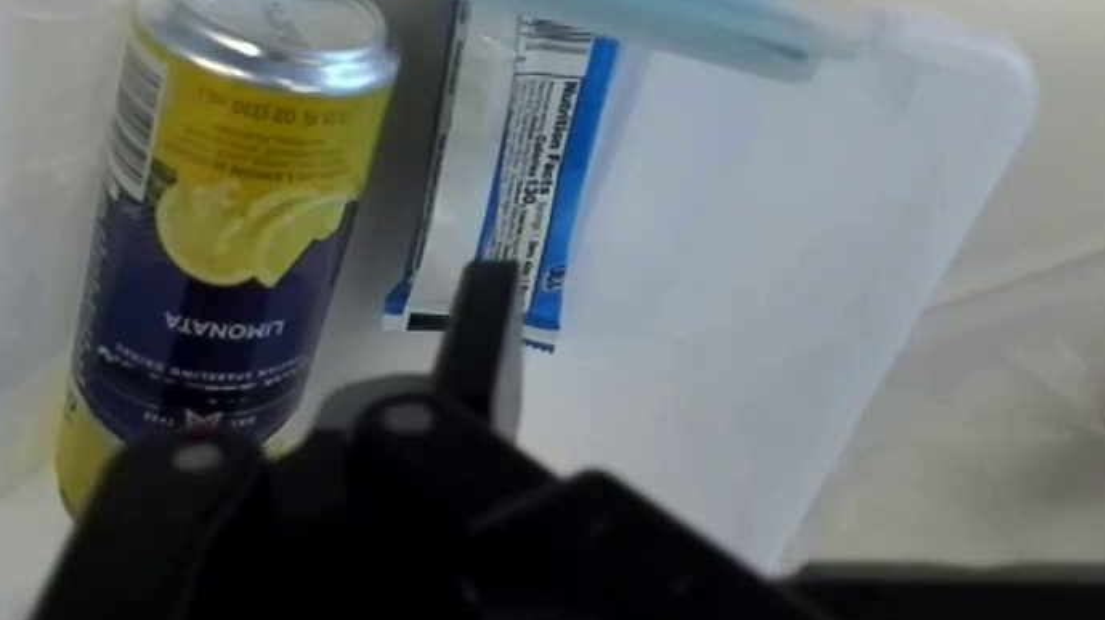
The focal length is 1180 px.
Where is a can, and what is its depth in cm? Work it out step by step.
Location: (257, 76)
Endpoints: (99, 217), (337, 276)
Size in the image = √((337 - 99)² + (276 - 217)²) = 245 px
Actual size ≈ 5.4 cm
Depth = focal length × actual size / size in the image = 1180 × 5.4 / 245 = 26.0 cm
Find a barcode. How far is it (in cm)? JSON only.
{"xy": [143, 76], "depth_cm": 24.5}
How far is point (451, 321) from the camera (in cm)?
13.8
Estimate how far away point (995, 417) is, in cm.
41.2
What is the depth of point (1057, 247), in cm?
37.8
